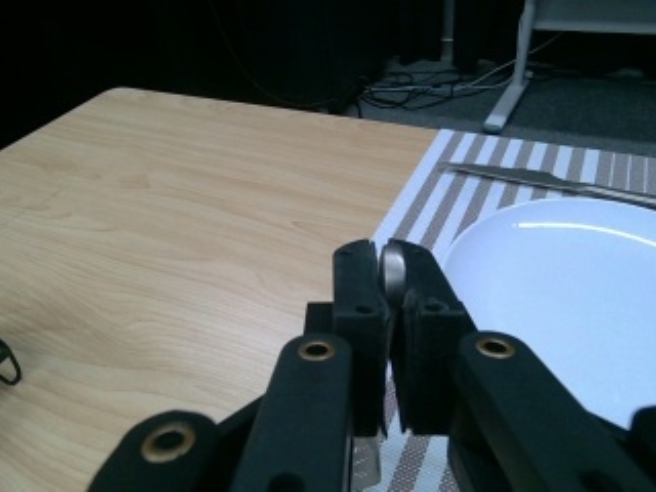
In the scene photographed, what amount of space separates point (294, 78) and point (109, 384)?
148.3 cm

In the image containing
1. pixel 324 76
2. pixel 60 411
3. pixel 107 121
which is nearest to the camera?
pixel 60 411

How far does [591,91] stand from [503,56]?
39.8 centimetres

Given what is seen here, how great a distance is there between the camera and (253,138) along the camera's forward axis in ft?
1.623

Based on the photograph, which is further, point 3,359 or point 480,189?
point 480,189

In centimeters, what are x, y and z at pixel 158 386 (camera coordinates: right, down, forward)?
(-10.6, 8.8, 28.2)

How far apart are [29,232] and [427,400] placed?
1.492ft

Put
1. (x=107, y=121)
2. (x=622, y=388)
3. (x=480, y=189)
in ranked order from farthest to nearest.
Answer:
(x=107, y=121)
(x=480, y=189)
(x=622, y=388)

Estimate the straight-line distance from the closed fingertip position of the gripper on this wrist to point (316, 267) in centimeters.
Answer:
22.7

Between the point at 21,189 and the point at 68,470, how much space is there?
0.346 metres

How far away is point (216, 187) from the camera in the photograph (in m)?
0.435

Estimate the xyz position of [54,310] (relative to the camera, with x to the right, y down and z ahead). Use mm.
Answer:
(-208, 49, 344)

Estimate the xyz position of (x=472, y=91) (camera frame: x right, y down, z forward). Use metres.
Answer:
(0.605, -0.647, 1.837)

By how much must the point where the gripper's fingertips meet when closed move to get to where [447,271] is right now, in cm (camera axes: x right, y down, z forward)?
(6.7, 1.0, 18.0)

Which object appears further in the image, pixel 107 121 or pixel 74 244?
pixel 107 121

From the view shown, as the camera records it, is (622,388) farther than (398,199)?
No

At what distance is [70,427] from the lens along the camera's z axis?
0.887ft

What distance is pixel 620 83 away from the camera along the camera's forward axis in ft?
5.692

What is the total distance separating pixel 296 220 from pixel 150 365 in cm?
16.1

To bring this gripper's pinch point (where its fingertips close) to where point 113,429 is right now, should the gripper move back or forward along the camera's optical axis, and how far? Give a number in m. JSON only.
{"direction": "forward", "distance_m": 0.153}

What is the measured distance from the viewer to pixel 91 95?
4.621 ft

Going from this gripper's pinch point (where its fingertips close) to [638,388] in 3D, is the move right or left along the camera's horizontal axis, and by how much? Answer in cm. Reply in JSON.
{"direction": "right", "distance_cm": 15.8}

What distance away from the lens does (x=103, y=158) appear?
50.4 centimetres

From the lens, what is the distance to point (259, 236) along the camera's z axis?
373 mm

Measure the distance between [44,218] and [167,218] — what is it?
0.427 feet

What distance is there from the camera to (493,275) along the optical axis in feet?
0.986

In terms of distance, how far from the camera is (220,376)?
0.925 ft
